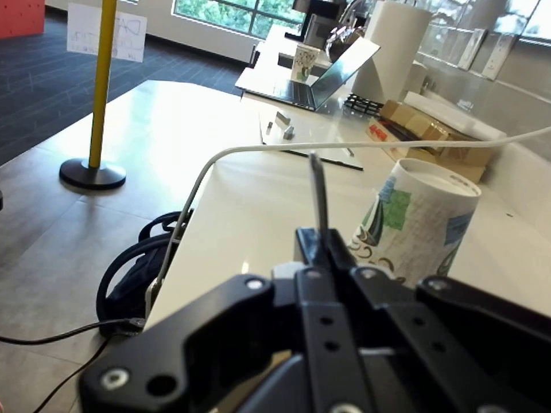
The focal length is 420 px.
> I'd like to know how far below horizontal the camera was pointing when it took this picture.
26 degrees
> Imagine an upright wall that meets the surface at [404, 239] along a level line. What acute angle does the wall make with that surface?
7 degrees
